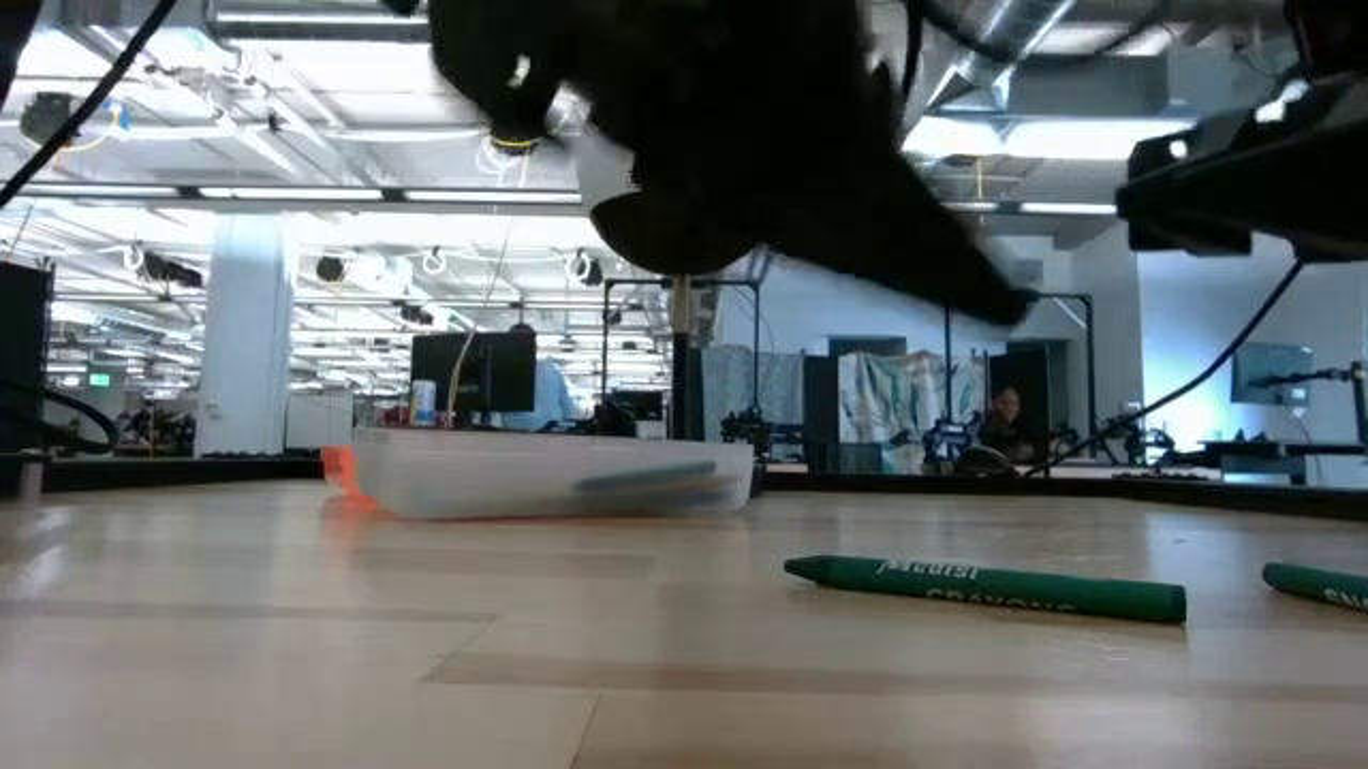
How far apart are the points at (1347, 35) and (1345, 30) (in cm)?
0.2
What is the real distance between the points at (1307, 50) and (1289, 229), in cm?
9.9
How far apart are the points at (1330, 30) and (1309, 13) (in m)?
0.010
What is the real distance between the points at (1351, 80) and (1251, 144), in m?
0.041
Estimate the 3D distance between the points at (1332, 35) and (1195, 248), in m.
0.088
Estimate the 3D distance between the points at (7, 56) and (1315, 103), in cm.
60.6
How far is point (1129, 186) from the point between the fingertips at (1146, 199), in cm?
1.2
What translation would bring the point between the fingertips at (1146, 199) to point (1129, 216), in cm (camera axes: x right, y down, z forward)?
0.1, 0.4, 1.1
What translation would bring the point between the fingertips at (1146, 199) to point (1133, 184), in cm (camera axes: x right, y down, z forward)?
0.1, -0.8, 0.9
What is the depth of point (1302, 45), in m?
0.279
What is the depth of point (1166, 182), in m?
0.266
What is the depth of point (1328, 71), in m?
0.276
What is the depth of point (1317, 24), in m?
0.271
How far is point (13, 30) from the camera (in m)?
0.353
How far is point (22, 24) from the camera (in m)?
0.355
